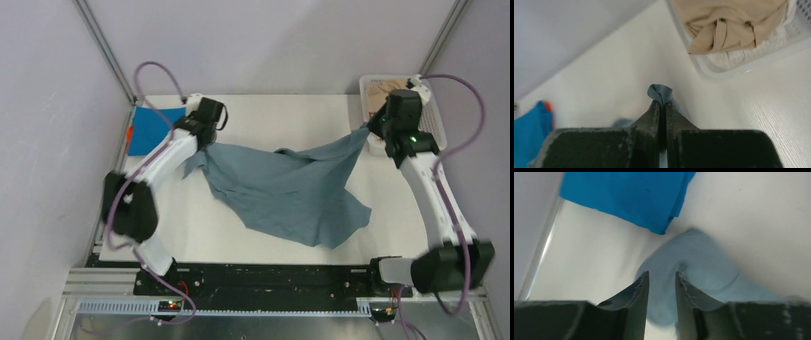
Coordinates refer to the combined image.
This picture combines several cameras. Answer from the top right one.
| the crumpled beige tee @ x=731, y=24 left or right of hand | right |
| fingers to the crumpled beige tee @ x=731, y=24 forward along the approach axis | 20.2 centimetres |
